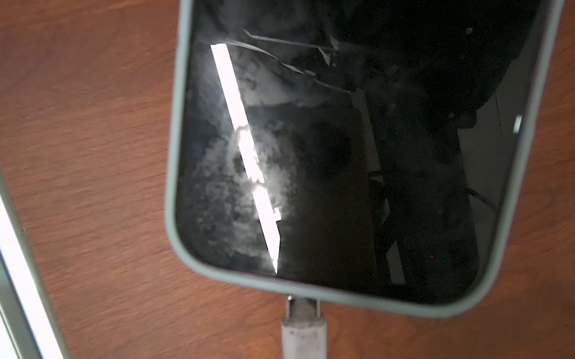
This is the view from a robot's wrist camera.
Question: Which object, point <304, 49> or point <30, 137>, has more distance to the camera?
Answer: point <30, 137>

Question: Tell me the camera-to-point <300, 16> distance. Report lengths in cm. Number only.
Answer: 7.1

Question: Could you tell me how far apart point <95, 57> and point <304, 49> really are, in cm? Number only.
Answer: 13.3

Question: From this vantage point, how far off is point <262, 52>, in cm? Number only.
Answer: 7.2

